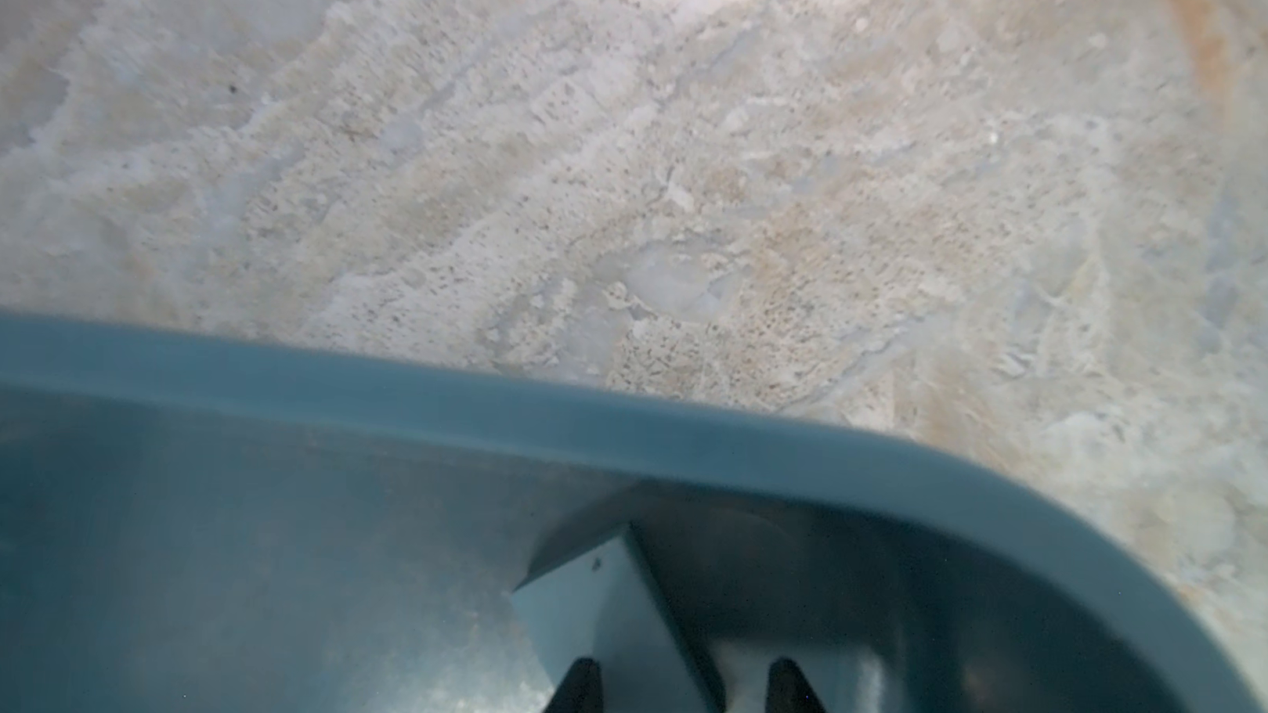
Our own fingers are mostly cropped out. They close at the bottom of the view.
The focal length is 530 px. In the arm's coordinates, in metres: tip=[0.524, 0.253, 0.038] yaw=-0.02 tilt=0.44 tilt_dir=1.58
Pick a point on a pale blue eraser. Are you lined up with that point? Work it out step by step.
Pale blue eraser: at (571, 610)
Going straight down, the gripper lands at: (692, 681)
Gap right in the picture: about -0.023 m
Gap up in the picture: about 0.013 m
Picture right, in the arm's axes = (cos(yaw), sin(yaw)) = (cos(-0.02), sin(-0.02)) = (1.000, -0.020)
Picture up, in the arm's axes = (-sin(yaw), cos(yaw)) = (0.020, 1.000)
Move = gap right * picture right + gap up * picture up = -0.023 * (1.000, -0.020) + 0.013 * (0.020, 1.000) = (-0.023, 0.013) m
New position = tip + move = (0.524, 0.253) + (-0.023, 0.013) = (0.501, 0.266) m
Distance to move = sqrt((-0.023)^2 + 0.013^2) = 0.026 m
Lined up (within 0.02 m)? 0.026 >= 0.02, so no
